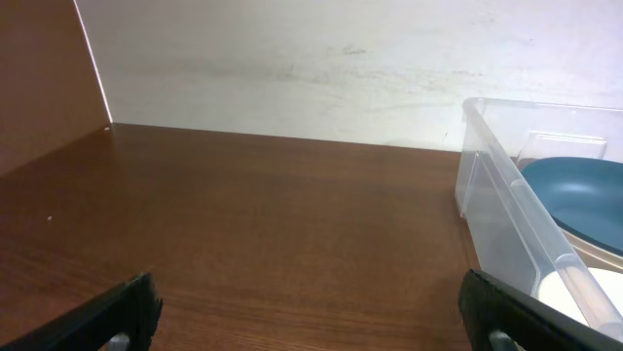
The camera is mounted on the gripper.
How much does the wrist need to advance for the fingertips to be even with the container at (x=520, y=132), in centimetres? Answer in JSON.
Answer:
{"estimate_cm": 33.8}
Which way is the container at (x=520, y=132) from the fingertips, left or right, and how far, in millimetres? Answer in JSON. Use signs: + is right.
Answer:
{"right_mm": 281}
